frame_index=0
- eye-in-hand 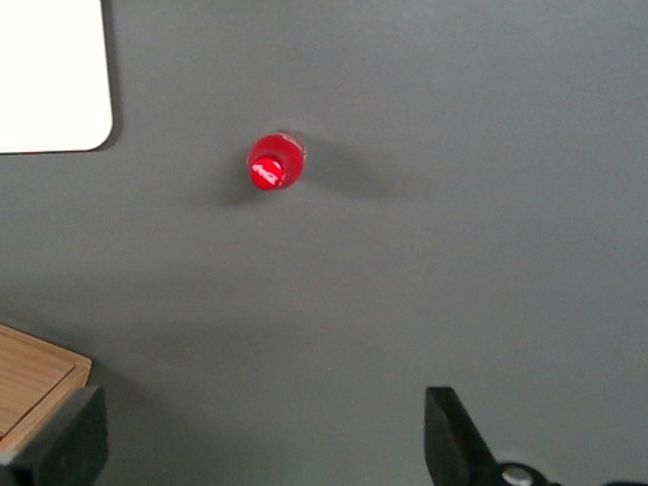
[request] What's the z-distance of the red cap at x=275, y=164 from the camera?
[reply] About 448 millimetres
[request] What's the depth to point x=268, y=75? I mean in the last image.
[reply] About 580 millimetres
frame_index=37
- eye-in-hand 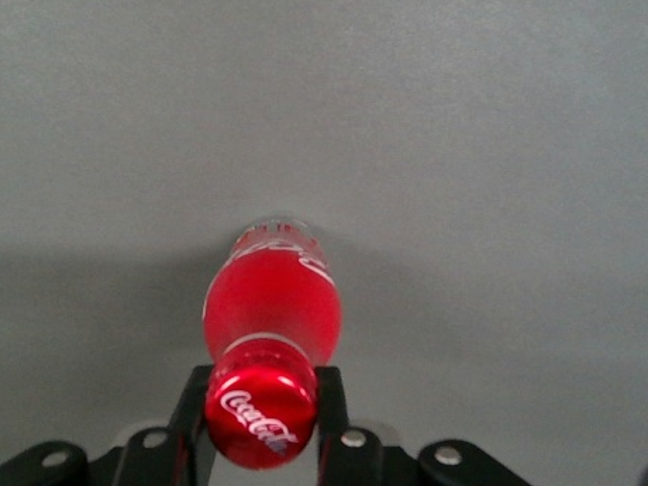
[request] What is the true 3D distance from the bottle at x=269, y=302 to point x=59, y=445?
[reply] About 73 millimetres
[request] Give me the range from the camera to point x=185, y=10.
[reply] About 282 millimetres
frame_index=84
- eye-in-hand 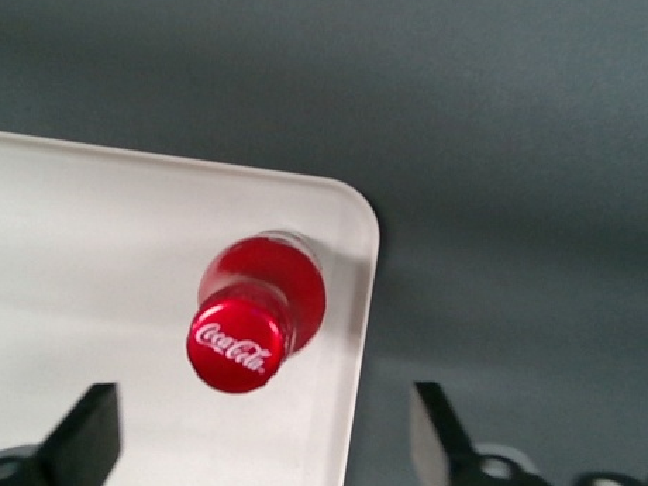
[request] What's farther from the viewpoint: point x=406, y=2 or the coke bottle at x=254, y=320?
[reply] Point x=406, y=2
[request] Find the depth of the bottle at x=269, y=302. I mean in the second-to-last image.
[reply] About 168 millimetres
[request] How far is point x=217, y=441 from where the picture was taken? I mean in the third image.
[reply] About 334 millimetres
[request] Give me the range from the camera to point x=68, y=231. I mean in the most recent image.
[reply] About 321 millimetres
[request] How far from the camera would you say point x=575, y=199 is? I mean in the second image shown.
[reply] About 318 millimetres
